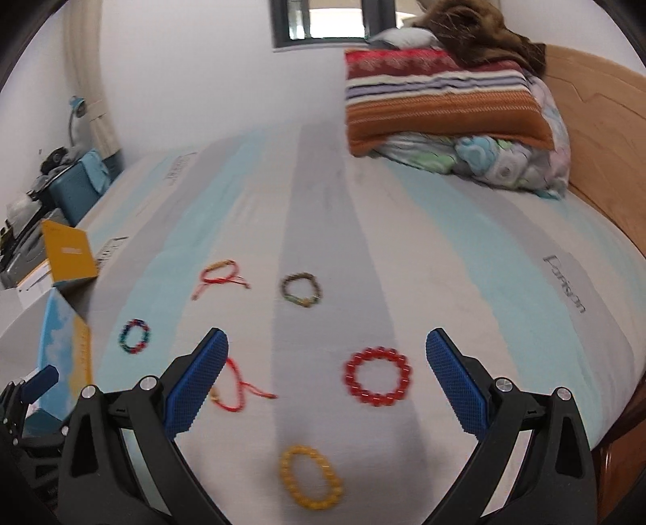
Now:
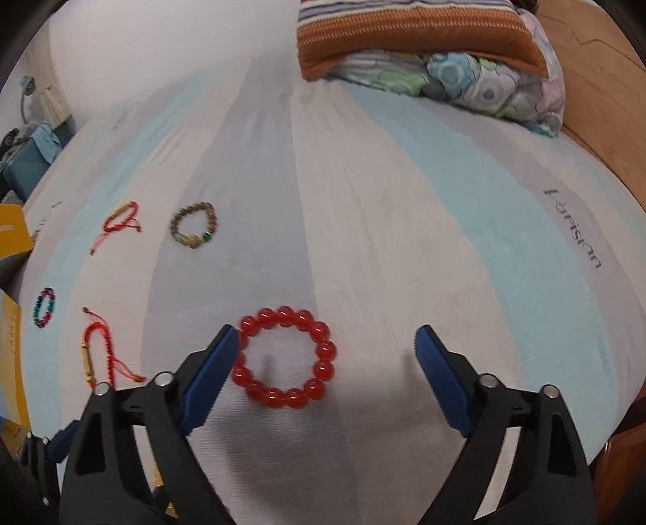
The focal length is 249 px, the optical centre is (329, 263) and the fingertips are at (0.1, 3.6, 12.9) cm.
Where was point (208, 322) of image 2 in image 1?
[327, 357]
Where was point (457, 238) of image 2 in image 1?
[479, 301]
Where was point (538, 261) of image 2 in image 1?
[535, 312]
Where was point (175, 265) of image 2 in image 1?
[293, 318]
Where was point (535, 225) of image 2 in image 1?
[534, 287]
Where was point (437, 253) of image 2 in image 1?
[467, 312]
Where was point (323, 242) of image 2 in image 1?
[397, 306]
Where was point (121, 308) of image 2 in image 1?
[245, 347]
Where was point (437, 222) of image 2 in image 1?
[466, 291]
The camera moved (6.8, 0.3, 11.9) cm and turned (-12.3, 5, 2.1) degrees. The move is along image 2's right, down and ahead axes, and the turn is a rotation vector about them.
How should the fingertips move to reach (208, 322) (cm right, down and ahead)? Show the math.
Match in image 1: (327, 357)
Lens distortion: too large to triangulate
Depth ≈ 16.8 cm
Right of the camera ≈ -9.1 cm
Down from the camera ≈ 4.5 cm
From the fingertips = (right, down, depth) - fingertips = (-9.1, 4.5, 16.8) - (0.1, 3.6, 12.9) = (-9.2, 0.9, 3.9) cm
Between the fingers? no
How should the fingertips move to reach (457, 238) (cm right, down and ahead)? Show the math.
Match in image 1: (479, 301)
Lens distortion: too large to triangulate
Depth ≈ 21.0 cm
Right of the camera ≈ 11.9 cm
Down from the camera ≈ -2.3 cm
From the fingertips = (right, down, depth) - fingertips = (11.9, -2.3, 21.0) - (0.1, 3.6, 12.9) = (11.8, -5.9, 8.1) cm
Between the fingers? no
